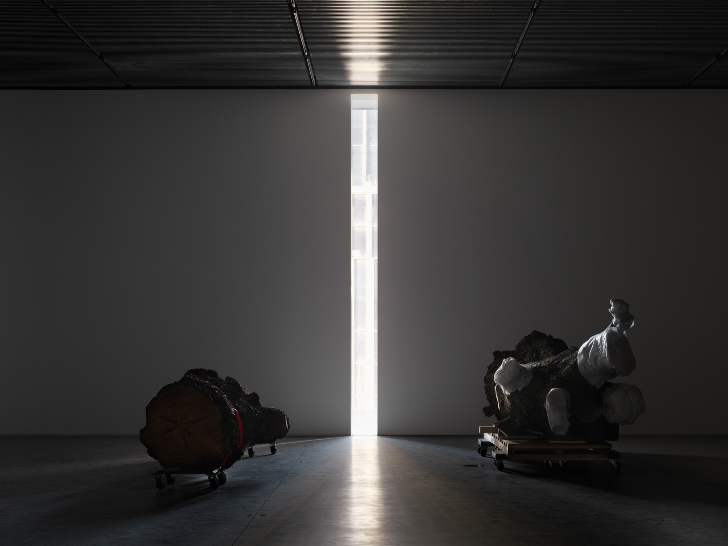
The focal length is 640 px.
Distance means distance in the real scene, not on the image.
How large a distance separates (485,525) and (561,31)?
213 inches

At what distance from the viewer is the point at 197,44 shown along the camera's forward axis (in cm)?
738

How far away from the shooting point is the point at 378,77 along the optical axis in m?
8.30

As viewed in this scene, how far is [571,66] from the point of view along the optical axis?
7.98 m

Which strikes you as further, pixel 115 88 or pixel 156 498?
pixel 115 88

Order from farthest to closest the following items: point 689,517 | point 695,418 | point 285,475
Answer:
point 695,418 → point 285,475 → point 689,517

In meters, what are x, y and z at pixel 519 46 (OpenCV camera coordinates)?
(1.82, -2.64, 7.45)

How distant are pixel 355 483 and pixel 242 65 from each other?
206 inches

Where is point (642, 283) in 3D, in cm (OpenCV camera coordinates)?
(366, 13, 840)

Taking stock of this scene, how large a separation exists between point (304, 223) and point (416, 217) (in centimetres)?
148

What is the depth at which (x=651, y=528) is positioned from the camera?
418 centimetres

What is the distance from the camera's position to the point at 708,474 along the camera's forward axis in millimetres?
5914

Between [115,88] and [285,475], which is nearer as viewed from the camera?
[285,475]

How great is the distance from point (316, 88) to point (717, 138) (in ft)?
17.8

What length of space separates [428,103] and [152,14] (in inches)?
144

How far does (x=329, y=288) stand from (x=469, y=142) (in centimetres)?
271

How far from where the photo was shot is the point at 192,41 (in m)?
7.31

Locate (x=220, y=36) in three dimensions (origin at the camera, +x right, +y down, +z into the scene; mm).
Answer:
(-1613, -2660, 7191)

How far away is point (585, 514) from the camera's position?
4.50 metres

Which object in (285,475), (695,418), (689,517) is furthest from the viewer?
(695,418)

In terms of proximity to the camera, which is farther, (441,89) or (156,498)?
(441,89)

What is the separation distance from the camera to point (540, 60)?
25.7 ft

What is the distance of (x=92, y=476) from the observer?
5.89 meters
